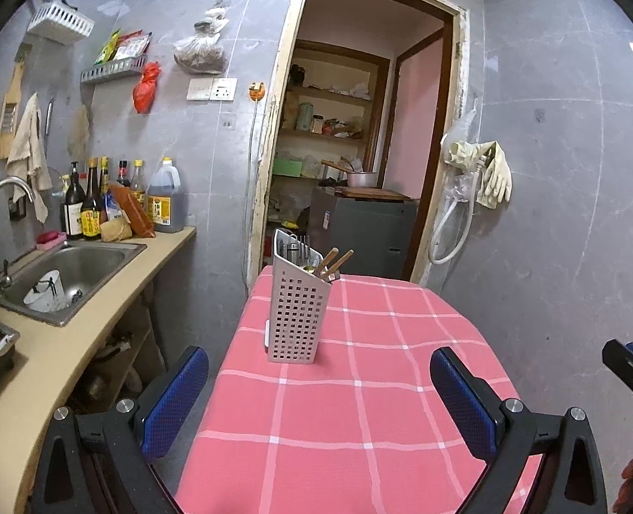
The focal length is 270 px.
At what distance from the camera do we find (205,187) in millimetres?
868

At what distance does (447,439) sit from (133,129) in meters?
1.20

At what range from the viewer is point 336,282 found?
2.052 ft

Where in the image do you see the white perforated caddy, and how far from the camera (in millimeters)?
(298, 315), 345 millimeters

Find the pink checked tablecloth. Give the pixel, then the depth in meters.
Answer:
[368,404], 0.305 meters

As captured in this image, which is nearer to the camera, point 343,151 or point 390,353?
point 390,353

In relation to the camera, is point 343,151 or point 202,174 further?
point 343,151

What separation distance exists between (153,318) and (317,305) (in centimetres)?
99.4

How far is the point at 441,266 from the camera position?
1105 mm

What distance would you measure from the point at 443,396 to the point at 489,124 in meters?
1.18

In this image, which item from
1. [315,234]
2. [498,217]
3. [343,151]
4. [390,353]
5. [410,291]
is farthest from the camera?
[343,151]

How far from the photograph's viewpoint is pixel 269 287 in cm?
57.4

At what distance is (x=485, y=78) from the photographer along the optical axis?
80.9 centimetres

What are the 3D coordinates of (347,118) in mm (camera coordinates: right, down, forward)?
(262, -1213, 2106)

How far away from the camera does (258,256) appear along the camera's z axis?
1.00 m

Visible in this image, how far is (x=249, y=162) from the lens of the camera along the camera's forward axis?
86.7 centimetres

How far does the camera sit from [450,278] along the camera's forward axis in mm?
1093

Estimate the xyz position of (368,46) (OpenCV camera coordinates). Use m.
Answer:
(0.436, -1.819, 1.736)

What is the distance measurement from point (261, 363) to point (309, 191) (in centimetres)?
197.1
